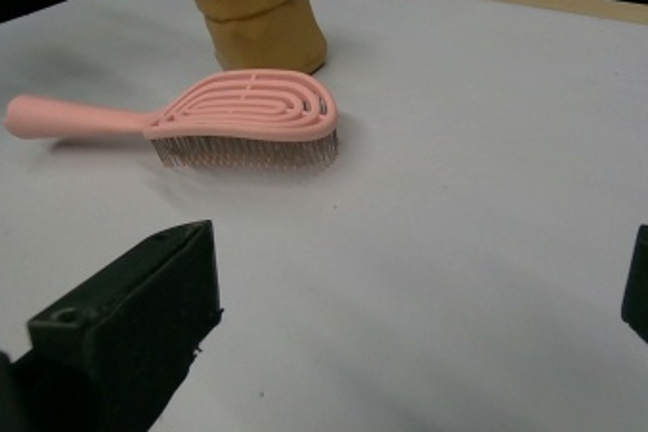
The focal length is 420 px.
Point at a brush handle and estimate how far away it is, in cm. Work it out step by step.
Position in the image: (43, 117)
Edges: (77, 104), (77, 136)
Size in pixels = 136 - 104 = 32 px
True size ≈ 2.1 cm
Distance from the camera = focal length * true size / size in pixels = 420 * 2.1 / 32 = 27.6 cm
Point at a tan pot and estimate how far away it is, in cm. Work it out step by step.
Position in the image: (264, 29)
Edges: (207, 22), (316, 22)
Size in pixels = 316 - 207 = 109 px
True size ≈ 7.7 cm
Distance from the camera = focal length * true size / size in pixels = 420 * 7.7 / 109 = 29.7 cm
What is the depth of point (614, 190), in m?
0.209
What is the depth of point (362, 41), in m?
0.364
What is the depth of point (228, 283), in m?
0.198
